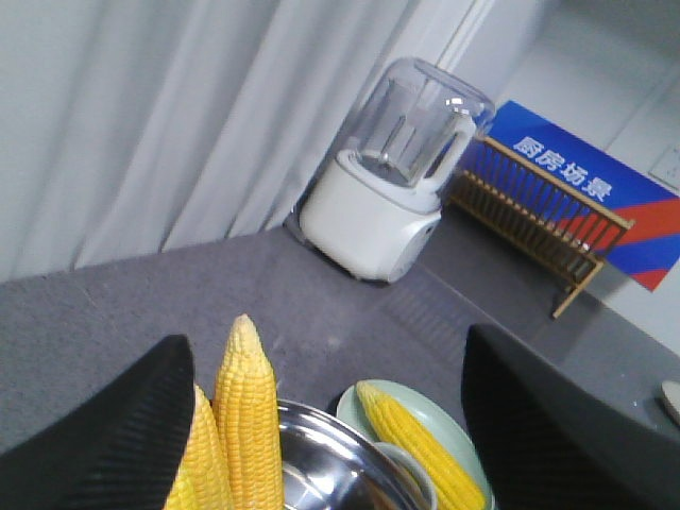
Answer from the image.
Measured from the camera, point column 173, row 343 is 10.7 centimeters away.
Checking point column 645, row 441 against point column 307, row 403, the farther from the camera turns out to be point column 307, row 403.
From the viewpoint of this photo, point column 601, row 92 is 136.7 centimeters away.
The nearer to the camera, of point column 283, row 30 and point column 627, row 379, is point column 283, row 30.
